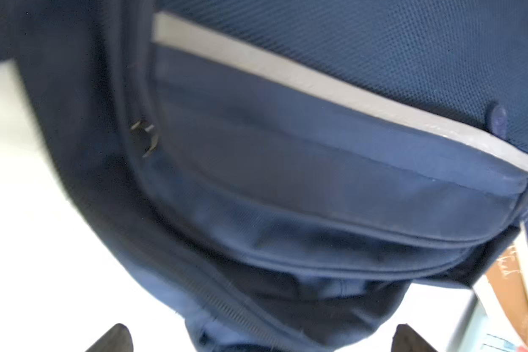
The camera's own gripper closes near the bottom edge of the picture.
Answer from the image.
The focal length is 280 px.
Up or down, going by the wrist camera, to point the end effector at the bag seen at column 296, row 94?
=> up
Is the bag leftward or rightward of the gripper?
=> right
How far away does the bag sit from the point where this was shot, in inches?
=> 5
